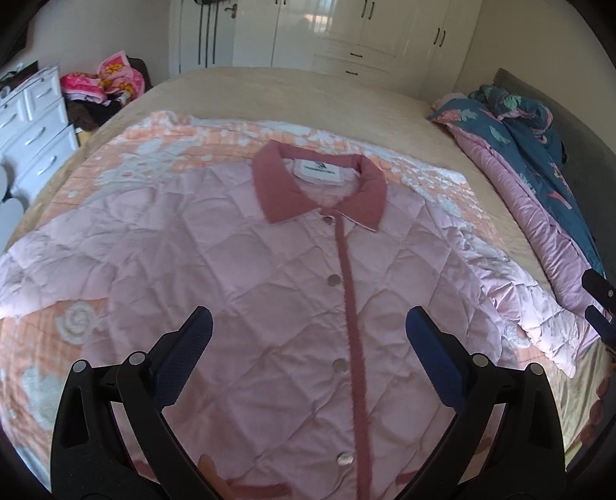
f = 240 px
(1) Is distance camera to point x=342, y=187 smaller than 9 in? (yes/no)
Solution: no
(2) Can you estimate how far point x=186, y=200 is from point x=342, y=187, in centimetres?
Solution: approx. 24.9 cm
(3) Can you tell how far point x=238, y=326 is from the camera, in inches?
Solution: approx. 8.6 in
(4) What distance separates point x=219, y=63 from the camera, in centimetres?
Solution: approx. 208.4 cm
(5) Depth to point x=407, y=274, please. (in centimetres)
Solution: approx. 29.6 cm
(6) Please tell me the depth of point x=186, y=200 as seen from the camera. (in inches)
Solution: approx. 11.9 in
